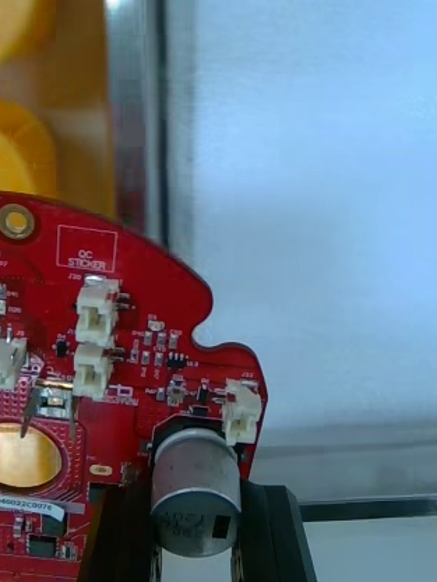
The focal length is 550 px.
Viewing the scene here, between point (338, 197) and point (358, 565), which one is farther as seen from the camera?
point (358, 565)

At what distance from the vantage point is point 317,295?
0.739ft

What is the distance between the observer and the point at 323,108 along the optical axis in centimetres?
19.5

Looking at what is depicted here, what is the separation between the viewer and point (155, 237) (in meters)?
0.189

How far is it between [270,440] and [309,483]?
24 mm

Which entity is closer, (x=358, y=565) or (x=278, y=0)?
(x=278, y=0)

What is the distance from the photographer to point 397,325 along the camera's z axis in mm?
234

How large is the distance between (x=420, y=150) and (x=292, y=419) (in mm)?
126

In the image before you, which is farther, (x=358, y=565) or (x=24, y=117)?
(x=358, y=565)

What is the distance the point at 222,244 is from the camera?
0.697 ft

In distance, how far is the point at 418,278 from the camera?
226mm

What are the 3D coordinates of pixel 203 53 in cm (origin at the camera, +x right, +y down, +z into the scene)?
(-0.5, -8.2, 18.3)

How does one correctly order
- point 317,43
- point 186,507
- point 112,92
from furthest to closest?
point 317,43 → point 112,92 → point 186,507

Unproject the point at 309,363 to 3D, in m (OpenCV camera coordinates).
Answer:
(0.038, 0.030, 0.238)

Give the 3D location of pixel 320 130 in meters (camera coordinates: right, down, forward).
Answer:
(0.037, -0.059, 0.198)

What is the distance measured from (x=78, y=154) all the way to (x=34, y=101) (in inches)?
0.94

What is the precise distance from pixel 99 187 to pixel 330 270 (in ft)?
0.314

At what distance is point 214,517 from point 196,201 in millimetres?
131

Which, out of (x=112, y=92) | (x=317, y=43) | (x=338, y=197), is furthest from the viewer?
(x=338, y=197)

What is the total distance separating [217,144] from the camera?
0.196m

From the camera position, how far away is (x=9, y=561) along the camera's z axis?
12.7cm

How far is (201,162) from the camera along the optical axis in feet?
0.651

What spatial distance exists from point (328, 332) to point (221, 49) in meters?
0.121
